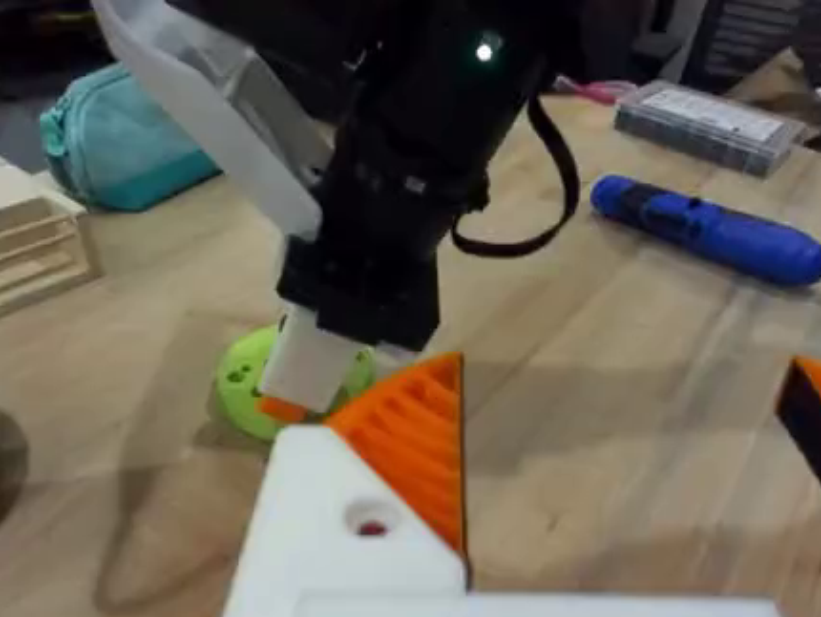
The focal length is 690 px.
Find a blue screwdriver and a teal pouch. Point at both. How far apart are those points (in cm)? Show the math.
Blue screwdriver: pixel (737, 239), depth ≈ 57.2 cm
Teal pouch: pixel (121, 153), depth ≈ 53.8 cm
Offset in the image plane ≈ 49.4 cm
Depth offset = 57.2 − 53.8 = 3.4 cm
Distance = √(offset in the image plane² + depth offset²) = √(49.4² + 3.4²) = 49.5 cm
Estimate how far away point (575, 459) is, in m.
0.40
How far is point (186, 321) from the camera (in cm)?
45.8
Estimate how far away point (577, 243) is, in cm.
60.2
